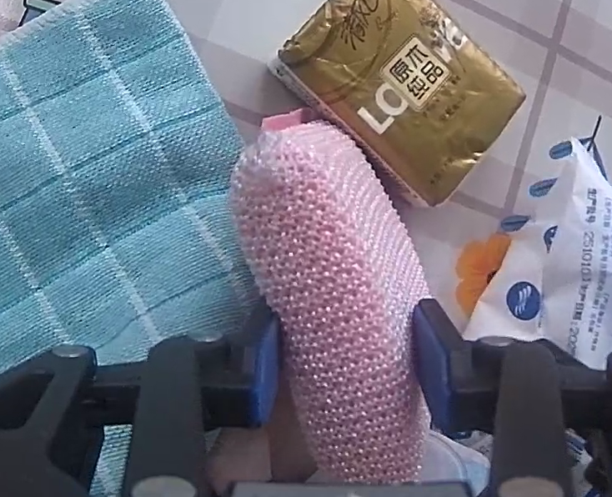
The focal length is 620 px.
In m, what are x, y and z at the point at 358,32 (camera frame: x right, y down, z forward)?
(0.016, -0.068, 0.188)

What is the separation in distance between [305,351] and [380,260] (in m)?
0.026

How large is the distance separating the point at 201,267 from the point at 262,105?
0.195ft

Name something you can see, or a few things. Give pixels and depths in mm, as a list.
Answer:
- pink scrub sponge [335, 266]: 132 mm
- teal checked cloth [43, 191]: 189 mm
- gold tissue pack [402, 78]: 192 mm

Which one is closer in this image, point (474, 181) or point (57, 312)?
point (57, 312)

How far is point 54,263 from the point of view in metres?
0.192

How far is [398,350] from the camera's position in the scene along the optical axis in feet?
0.439

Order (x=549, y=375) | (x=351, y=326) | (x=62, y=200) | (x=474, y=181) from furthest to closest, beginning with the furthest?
(x=474, y=181), (x=62, y=200), (x=351, y=326), (x=549, y=375)

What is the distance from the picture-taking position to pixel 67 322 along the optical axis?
19.2cm

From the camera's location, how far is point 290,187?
132 millimetres

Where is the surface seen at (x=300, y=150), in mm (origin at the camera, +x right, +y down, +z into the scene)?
(-1, -21, 134)

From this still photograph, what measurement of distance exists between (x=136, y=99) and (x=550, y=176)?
161 mm

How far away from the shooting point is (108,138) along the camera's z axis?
0.193m

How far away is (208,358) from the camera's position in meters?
0.107

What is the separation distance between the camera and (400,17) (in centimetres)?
18.9

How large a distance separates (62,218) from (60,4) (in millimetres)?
73

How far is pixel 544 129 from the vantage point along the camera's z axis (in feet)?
0.772
